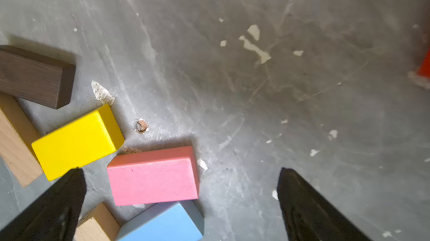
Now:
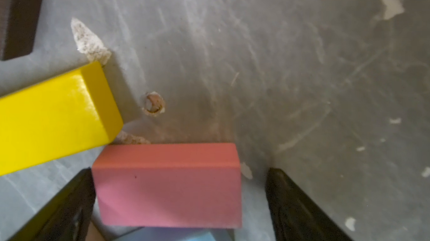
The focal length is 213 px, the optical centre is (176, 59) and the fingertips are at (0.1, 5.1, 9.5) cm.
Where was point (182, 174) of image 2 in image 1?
[159, 166]
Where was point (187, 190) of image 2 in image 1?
[163, 176]
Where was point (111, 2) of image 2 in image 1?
[112, 70]
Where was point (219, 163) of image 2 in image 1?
[181, 157]
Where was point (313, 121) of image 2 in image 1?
[236, 127]
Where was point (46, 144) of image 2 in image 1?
[79, 156]
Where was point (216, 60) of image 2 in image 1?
[174, 96]
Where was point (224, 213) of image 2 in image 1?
[186, 189]
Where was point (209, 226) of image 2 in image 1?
[178, 199]
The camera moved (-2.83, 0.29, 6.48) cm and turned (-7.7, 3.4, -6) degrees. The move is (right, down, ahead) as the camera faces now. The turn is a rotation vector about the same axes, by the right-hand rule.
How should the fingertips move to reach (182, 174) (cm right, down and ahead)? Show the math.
Same point in image 1: (159, 166)
Lens distortion: small
Corrected for the turn = (159, 166) rotated by (7.7, -3.4, 6) degrees = (138, 130)
Parallax in x = 138 - 182 = -44 px
Pixels from centre = 138 - 176 = -38 px
Depth = (focal length * move right - pixels from centre * move ahead) / parallax = (213 * (-2.83) - (-38) * 6.48) / (-44) = (-602.79 - (-246.24)) / (-44) = -356.55 / (-44) = 8.1 cm
Right of the camera ~ 0.2 cm
Down from the camera ~ 4.1 cm
Offset = (right, down, depth) - fingertips = (0.2, 4.1, 8.1) - (0.1, 5.1, 9.5) = (0.1, -1.0, -1.4) cm
Between the fingers? maybe
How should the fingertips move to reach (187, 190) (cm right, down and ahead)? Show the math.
Same point in image 1: (163, 176)
Lens distortion: small
Corrected for the turn = (163, 176) rotated by (7.7, -3.4, 6) degrees = (141, 139)
Parallax in y = 139 - 190 = -51 px
Pixels from centre = 139 - 59 = 80 px
Depth = (focal length * move down - pixels from centre * move ahead) / parallax = (213 * 0.29 - 80 * 6.48) / (-51) = (61.77 - 518.4) / (-51) = -456.63 / (-51) = 9.0 cm
Right of the camera ~ 0.5 cm
Down from the camera ~ 5.1 cm
Offset = (right, down, depth) - fingertips = (0.5, 5.1, 9.0) - (0.1, 5.1, 9.5) = (0.4, 0.0, -0.5) cm
Between the fingers? yes
